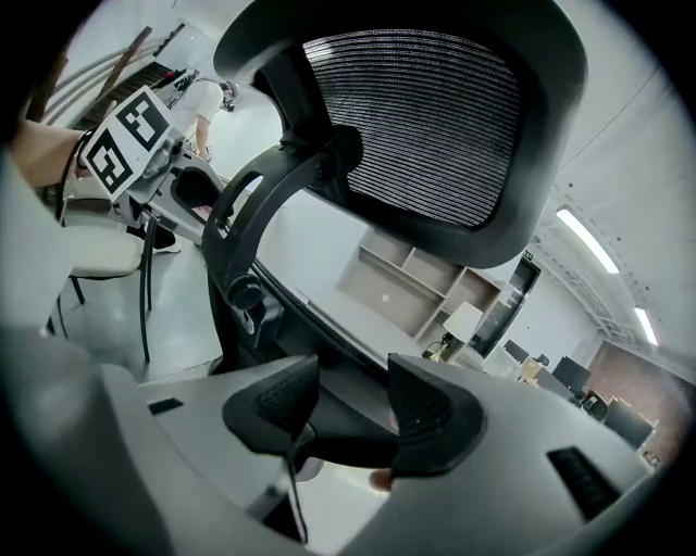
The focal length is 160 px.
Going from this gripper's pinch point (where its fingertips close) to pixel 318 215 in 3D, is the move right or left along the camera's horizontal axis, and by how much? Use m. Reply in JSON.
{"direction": "left", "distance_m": 0.241}

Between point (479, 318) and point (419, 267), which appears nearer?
point (479, 318)

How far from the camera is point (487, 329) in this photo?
9.956ft

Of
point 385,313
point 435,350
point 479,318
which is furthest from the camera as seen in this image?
point 385,313

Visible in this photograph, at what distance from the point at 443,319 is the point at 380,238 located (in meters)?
0.644

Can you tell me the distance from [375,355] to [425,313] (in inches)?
18.49

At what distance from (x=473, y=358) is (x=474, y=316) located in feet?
11.569

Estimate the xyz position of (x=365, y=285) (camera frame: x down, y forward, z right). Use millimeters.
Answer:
(59, 1131, 101)

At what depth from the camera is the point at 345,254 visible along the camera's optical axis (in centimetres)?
109.0

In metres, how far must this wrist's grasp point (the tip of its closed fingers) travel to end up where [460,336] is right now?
0.846

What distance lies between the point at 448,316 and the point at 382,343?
446 mm

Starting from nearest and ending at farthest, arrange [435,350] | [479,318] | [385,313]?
[479,318] < [435,350] < [385,313]

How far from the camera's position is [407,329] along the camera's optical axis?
1015 mm

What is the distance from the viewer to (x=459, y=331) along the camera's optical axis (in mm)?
712

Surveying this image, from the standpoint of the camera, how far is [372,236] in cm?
107.2

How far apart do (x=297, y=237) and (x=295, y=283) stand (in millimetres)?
377

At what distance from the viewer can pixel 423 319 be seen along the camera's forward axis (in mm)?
965

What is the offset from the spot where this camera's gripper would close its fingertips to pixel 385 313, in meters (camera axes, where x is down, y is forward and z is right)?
(0.198, 0.984, 0.239)

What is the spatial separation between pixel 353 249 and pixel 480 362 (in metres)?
4.080

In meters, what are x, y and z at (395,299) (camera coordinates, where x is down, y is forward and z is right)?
(0.150, 1.060, 0.290)

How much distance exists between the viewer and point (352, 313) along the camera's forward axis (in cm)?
91.9

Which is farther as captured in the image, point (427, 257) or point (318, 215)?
point (318, 215)

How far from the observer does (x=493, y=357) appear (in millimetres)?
2806

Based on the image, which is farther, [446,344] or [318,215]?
[318,215]

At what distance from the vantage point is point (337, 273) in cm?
112.2

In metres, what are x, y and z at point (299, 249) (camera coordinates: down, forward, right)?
(-0.216, 1.252, -0.408)

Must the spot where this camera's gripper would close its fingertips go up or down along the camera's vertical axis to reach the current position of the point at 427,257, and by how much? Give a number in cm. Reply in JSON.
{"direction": "up", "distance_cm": 16.5}
